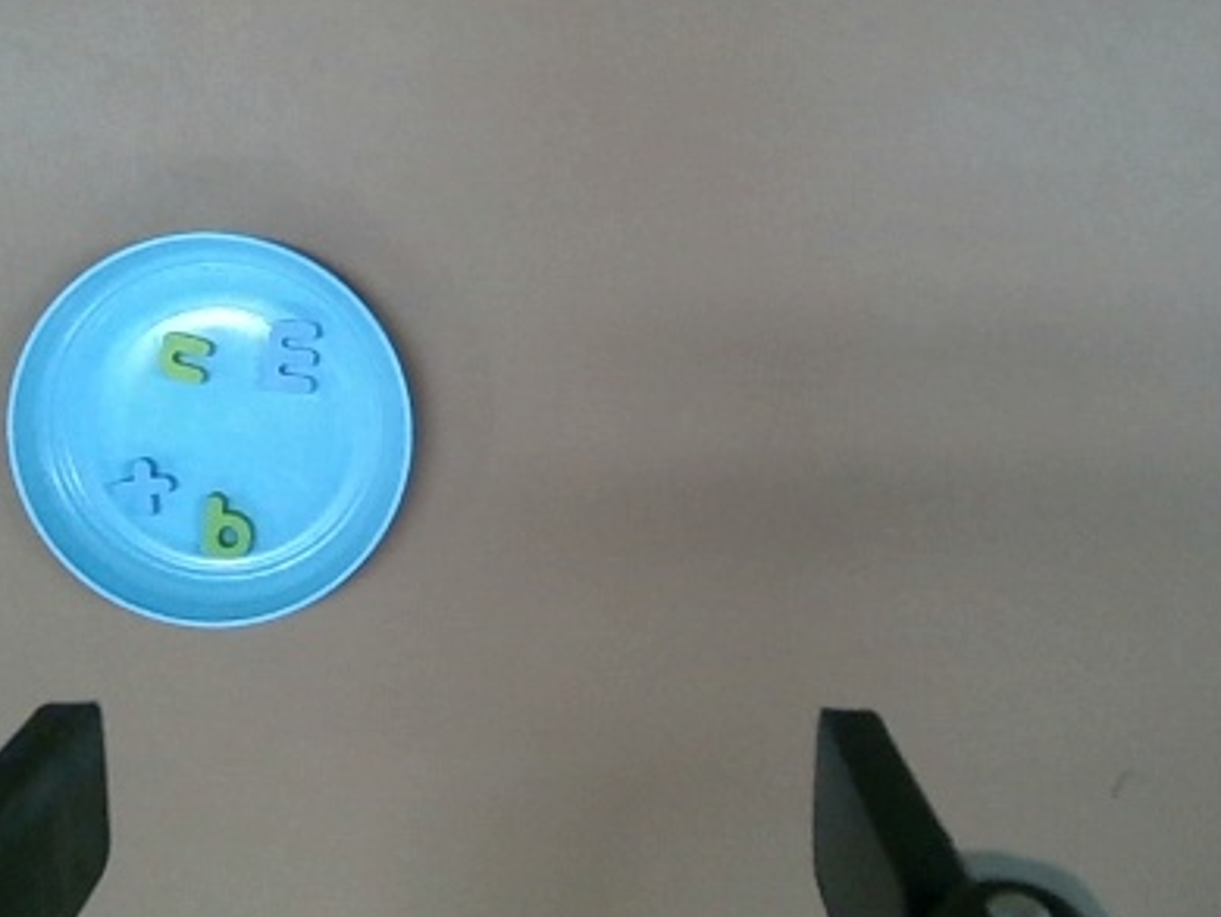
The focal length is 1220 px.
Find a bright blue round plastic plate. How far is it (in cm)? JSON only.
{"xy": [208, 392], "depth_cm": 61.9}
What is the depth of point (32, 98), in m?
0.604
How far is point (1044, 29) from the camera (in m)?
0.631
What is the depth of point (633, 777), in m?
0.658
